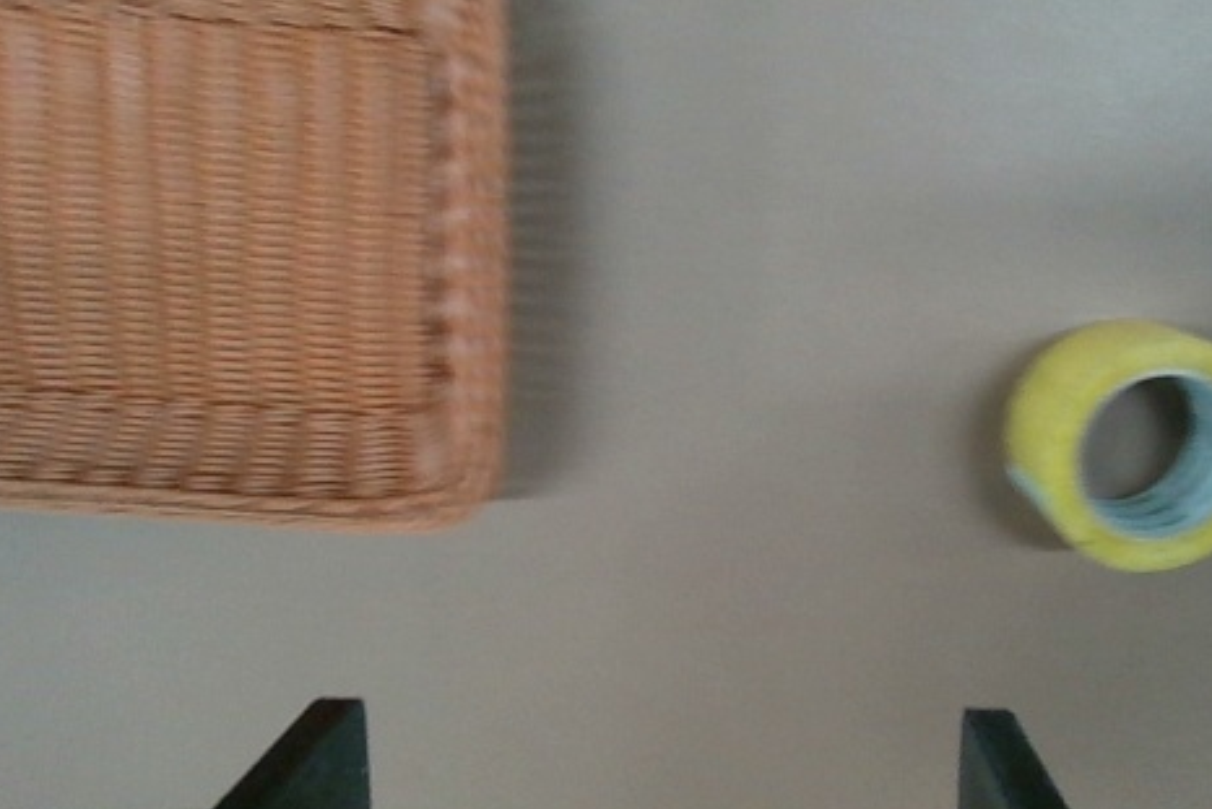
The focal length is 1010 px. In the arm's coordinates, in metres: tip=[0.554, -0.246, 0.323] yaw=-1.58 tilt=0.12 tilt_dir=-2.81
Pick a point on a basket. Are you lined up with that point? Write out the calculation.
Basket: at (175, 201)
Going straight down, the gripper lands at: (679, 378)
Offset right in the image ~ -0.224 m
Offset up in the image ~ 0.089 m
Image right, in the arm's axes = (cos(yaw), sin(yaw)) = (cos(-1.58), sin(-1.58)) = (-0.009, -1.000)
Image up, in the arm's axes = (-sin(yaw), cos(yaw)) = (1.000, -0.009)
Move = offset right * image right + offset up * image up = -0.224 * (-0.009, -1.000) + 0.089 * (1.000, -0.009) = (0.091, 0.223) m
Target = tip + move = (0.554, -0.246) + (0.091, 0.223) = (0.645, -0.023) m
Distance to move = sqrt(0.091**2 + 0.223**2) = 0.241 m
Lined up (within 0.02 m)? 0.241 >= 0.02, so no
